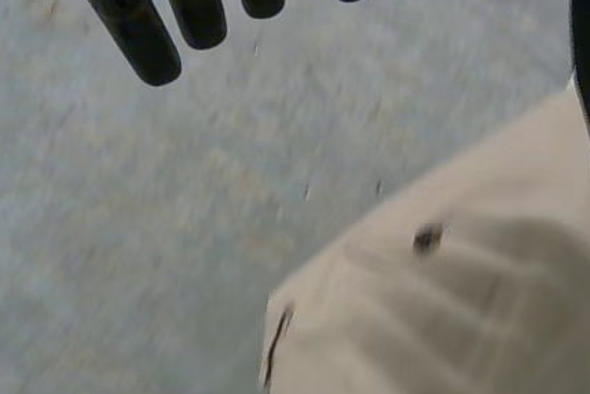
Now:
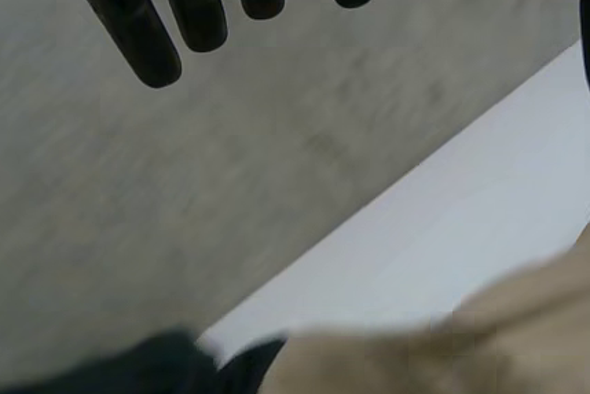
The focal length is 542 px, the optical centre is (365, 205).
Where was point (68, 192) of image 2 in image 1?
[218, 147]
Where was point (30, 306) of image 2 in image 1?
[220, 309]
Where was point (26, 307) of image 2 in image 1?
[215, 312]
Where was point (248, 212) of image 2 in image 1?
[441, 113]
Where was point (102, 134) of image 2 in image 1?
[235, 61]
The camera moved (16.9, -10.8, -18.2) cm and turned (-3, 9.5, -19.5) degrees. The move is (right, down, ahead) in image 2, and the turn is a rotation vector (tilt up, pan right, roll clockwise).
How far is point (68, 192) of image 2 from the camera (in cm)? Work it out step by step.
Match in image 1: (218, 147)
Lens distortion: small
Without the rotation = (218, 147) rotated by (3, -9.5, 19.5) degrees = (151, 50)
Shift in y = 50 − 192 = -142 px
Pixels from centre = 50 − 205 = -155 px
Depth = (focal length × move down − pixels from centre × move ahead) ÷ shift = (542 × (-10.8) − (-155) × (-18.2)) ÷ (-142) = (-5853.6 − 2821) ÷ (-142) = -8674.6 ÷ (-142) = 61.1 cm
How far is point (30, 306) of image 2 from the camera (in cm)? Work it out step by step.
Match in image 1: (220, 309)
Lens distortion: small
Without the rotation = (220, 309) rotated by (3, -9.5, 19.5) degrees = (97, 213)
Shift in y = 213 − 306 = -93 px
Pixels from centre = 213 − 205 = 8 px
Depth = (focal length × move down − pixels from centre × move ahead) ÷ shift = (542 × (-10.8) − 8 × (-18.2)) ÷ (-93) = (-5853.6 − (-145.6)) ÷ (-93) = -5708 ÷ (-93) = 61.4 cm
